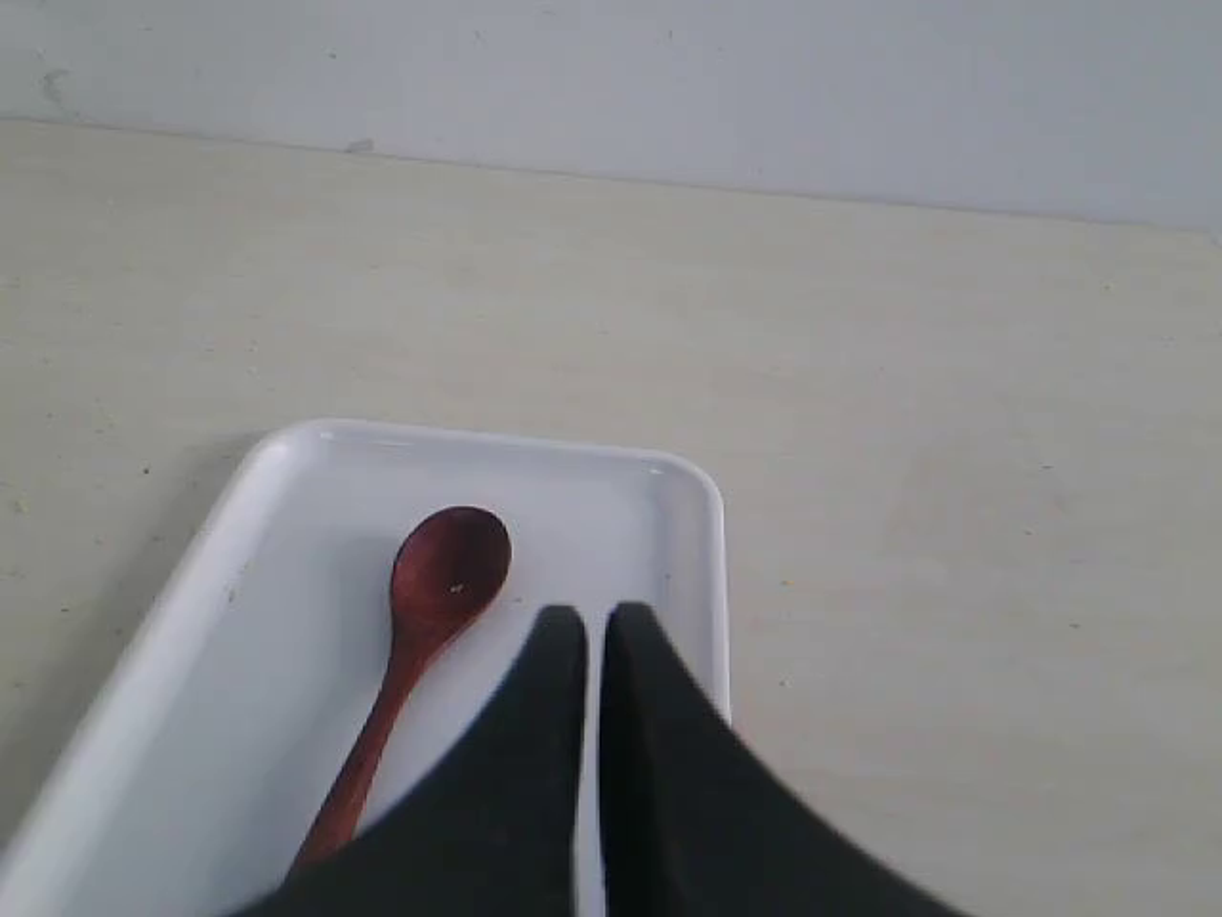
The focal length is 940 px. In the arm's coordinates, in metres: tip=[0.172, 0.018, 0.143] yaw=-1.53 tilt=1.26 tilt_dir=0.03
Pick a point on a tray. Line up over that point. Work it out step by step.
Tray: at (659, 507)
Going straight down, the gripper lands: below the image
Offset right in the image: about 0.029 m
Offset up in the image: about 0.211 m
Image right, in the arm's axes = (cos(yaw), sin(yaw)) = (cos(-1.53), sin(-1.53)) = (0.041, -0.999)
Image up, in the arm's axes = (-sin(yaw), cos(yaw)) = (0.999, 0.041)
Move = offset right * image right + offset up * image up = 0.029 * (0.041, -0.999) + 0.211 * (0.999, 0.041) = (0.212, -0.020) m
Goal = tip + move = (0.172, 0.018) + (0.212, -0.020) = (0.384, -0.002) m
Distance to move = sqrt(0.212^2 + (-0.020)^2) = 0.213 m
Lined up before moving (within 0.02 m)? 0.213 >= 0.02, so no
